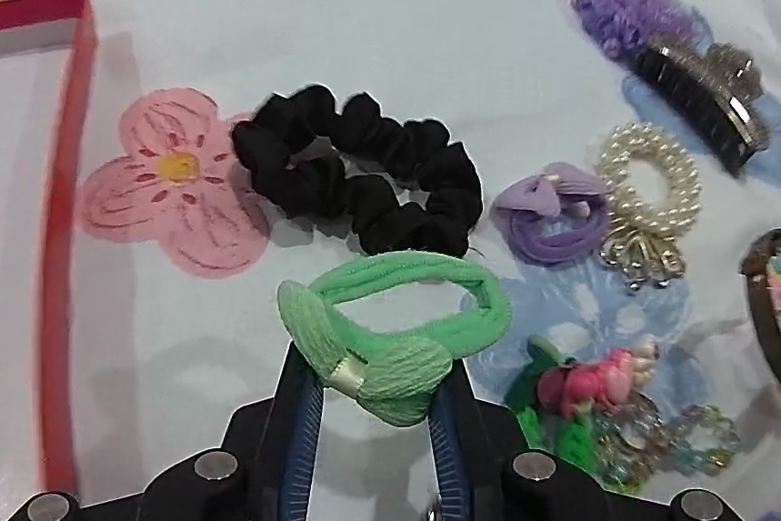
- Which side edge of the frame is the red-rimmed tray at 61,202 closest to: left or right?
- Left
- If you stood in front of the camera facing into its lens, which hand would be on the side of the red-rimmed tray at 61,202: right or left?
- Right
